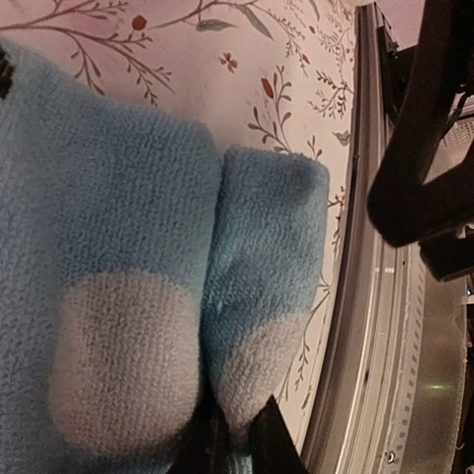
Q: Does the hand have to go higher or lower in its camera image to point at the narrow roll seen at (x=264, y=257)?
A: Up.
Q: Along the tool's pointing axis, how far past the tip is the narrow roll (mm)? No need to be exact.
A: 14 mm.
Q: Where does the narrow roll sit laterally compared with the fingertips (mm)? No need to be exact.
A: Right: 7 mm.
